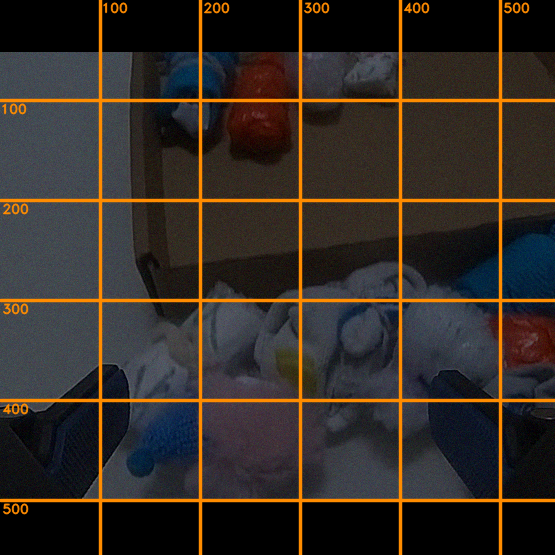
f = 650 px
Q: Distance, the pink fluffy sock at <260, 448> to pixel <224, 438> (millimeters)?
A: They're about 14 mm apart.
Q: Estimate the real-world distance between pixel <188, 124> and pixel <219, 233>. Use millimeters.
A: Estimated: 78 mm.
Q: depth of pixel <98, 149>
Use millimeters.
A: Around 426 mm.
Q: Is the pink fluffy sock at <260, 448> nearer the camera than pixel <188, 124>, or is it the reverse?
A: The pink fluffy sock at <260, 448> is in front.
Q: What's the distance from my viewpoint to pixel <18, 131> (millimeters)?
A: 442 mm, roughly.
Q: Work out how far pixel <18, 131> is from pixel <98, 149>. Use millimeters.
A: I'd say 74 mm.
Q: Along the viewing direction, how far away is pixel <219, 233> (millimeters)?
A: Close to 371 mm.
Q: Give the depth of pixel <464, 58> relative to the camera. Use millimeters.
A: Maybe 473 mm.
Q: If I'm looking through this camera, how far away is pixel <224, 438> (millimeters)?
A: 247 mm from the camera.
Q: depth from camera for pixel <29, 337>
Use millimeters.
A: Pixel <29, 337> sits about 335 mm away.
